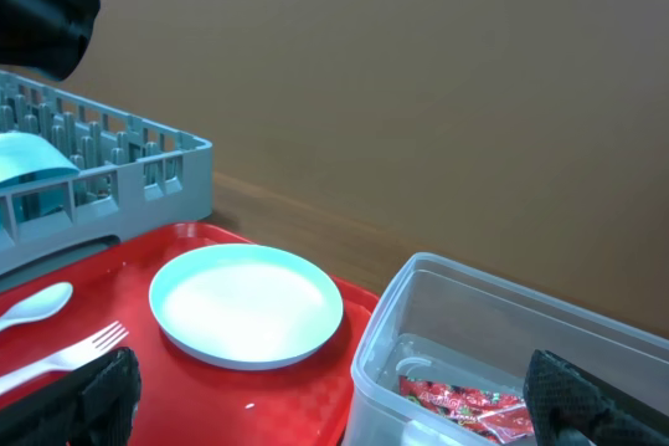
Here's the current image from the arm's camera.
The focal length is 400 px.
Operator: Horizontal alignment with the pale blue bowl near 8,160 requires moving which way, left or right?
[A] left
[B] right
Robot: A
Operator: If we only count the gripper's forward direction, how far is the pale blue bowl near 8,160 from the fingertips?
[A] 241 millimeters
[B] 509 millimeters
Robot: A
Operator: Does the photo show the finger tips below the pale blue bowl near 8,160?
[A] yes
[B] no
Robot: A
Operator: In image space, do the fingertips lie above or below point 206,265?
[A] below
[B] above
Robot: A
